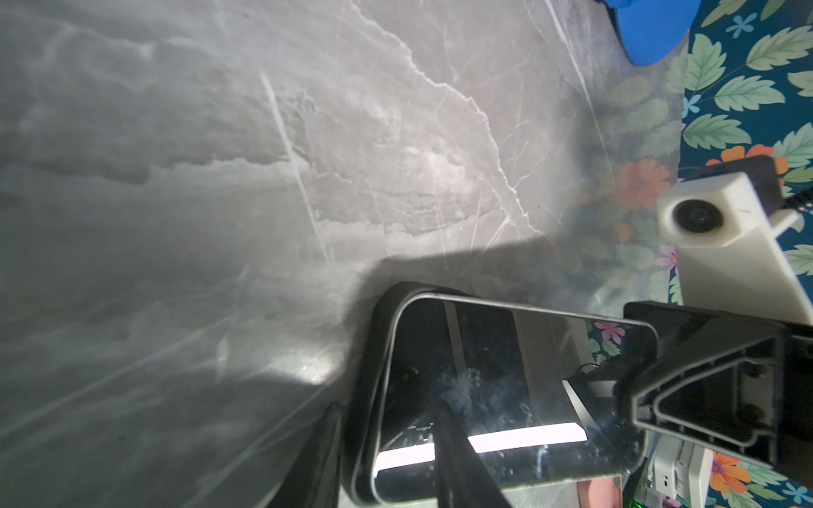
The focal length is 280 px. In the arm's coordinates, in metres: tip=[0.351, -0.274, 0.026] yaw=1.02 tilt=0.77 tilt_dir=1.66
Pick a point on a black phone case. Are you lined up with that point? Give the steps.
Black phone case: pixel (371, 396)
Spot straight below the gripper: (385, 419)
Offset right in the picture ≈ -0.003 m
Offset up in the picture ≈ 0.007 m
Picture right, in the arm's axes = (cos(yaw), sin(yaw)) = (cos(1.02), sin(1.02)) = (0.523, 0.852)
Picture up, in the arm's axes = (-sin(yaw), cos(yaw)) = (-0.852, 0.523)
Move = offset right × picture right + offset up × picture up = -0.003 × (0.523, 0.852) + 0.007 × (-0.852, 0.523) = (-0.008, 0.001) m
Target = tip + move = (0.351, -0.274) + (-0.008, 0.001) = (0.343, -0.273) m
Distance to move = √((-0.008)² + 0.001²) = 0.008 m
Lined up (within 0.02 m)? 0.008 < 0.02, so yes
